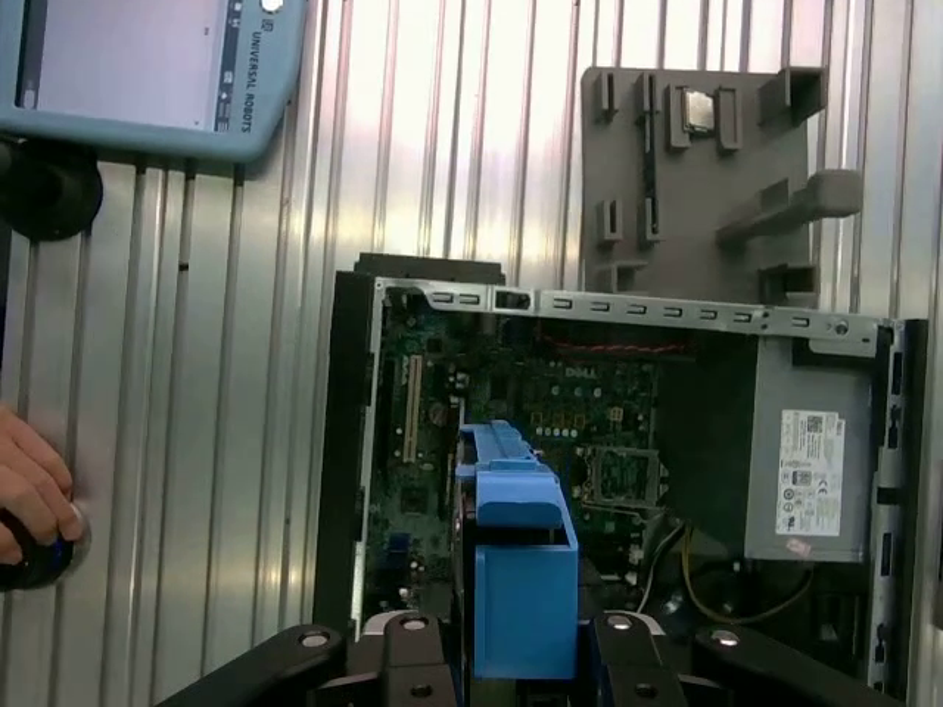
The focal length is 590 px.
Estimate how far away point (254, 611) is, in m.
0.49
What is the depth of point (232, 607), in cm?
48.8
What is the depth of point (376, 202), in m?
0.50
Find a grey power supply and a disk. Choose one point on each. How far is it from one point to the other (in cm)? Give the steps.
Grey power supply: at (805, 455), depth ≈ 36.3 cm
Disk: at (516, 575), depth ≈ 12.0 cm
Difference across the image ≈ 20.2 cm
Depth difference = 36.3 - 12.0 = 24.3 cm
Total distance = sqrt(difference across the image^2 + depth difference^2) = sqrt(20.2^2 + 24.3^2) = 31.6 cm
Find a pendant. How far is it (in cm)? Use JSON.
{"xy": [146, 67], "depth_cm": 45.8}
